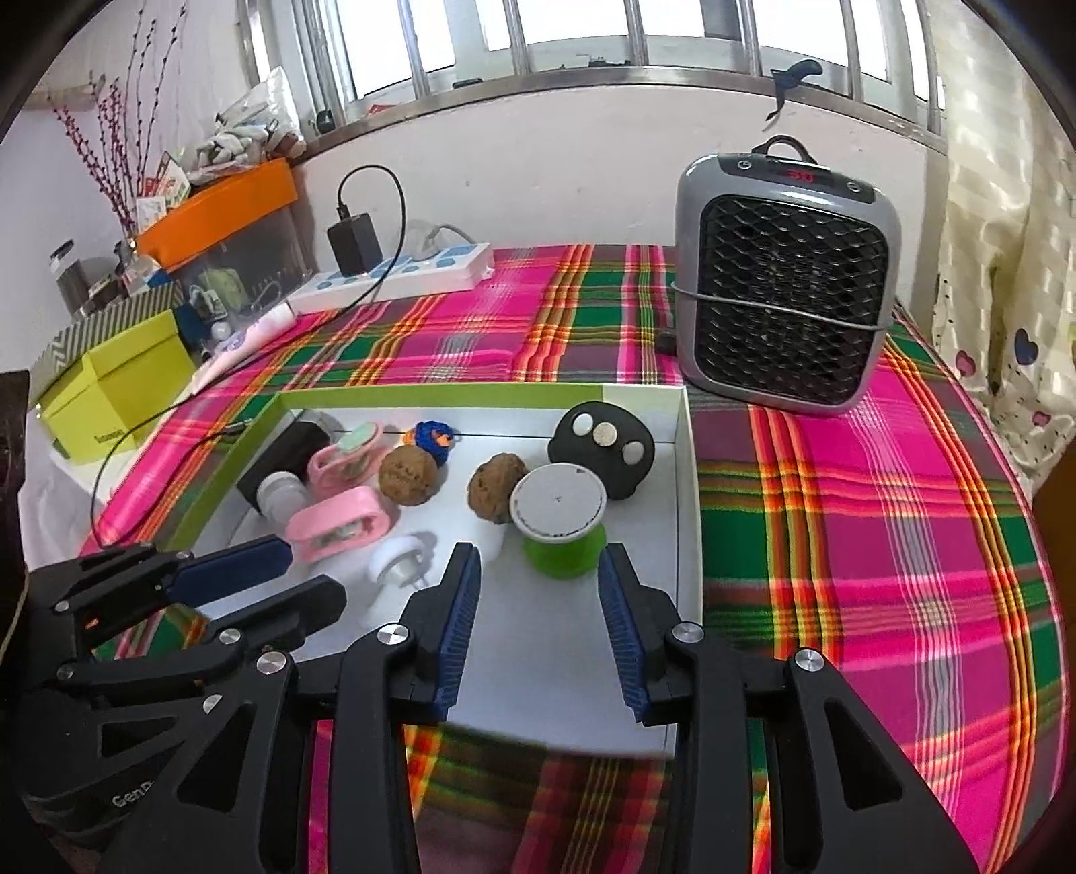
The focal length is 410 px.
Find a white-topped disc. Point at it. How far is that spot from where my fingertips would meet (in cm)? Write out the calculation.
Where the fingertips would meet: at (539, 564), depth ≈ 12.9 cm
White-topped disc: at (558, 502), depth ≈ 14.3 cm
Ahead = object depth - fingertip depth = 14.3 - 12.9 = 1.4 cm
Right of the fingertips ≈ 0.7 cm
Down from the fingertips ≈ -1.9 cm
Total distance = √(ahead² + right² + down²) = √(1.4² + 0.7² + (-1.9)²) = 2.5 cm
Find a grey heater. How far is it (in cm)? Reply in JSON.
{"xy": [786, 250], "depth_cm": 14.1}
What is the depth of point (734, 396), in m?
0.206
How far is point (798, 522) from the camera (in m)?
0.154
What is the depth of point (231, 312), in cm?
44.3
